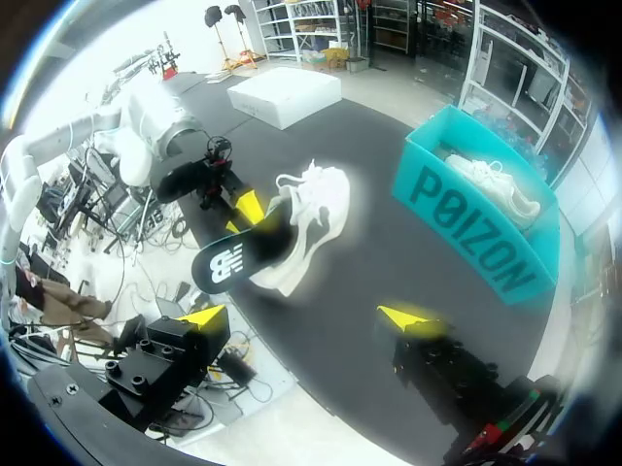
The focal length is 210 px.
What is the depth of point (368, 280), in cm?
35.8
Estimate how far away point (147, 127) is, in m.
0.230
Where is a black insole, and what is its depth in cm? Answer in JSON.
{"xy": [234, 257], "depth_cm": 23.8}
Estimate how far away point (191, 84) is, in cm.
124.1
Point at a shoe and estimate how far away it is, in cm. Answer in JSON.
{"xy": [318, 194], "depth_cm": 35.6}
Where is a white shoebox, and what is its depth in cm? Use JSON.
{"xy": [282, 96], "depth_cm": 52.9}
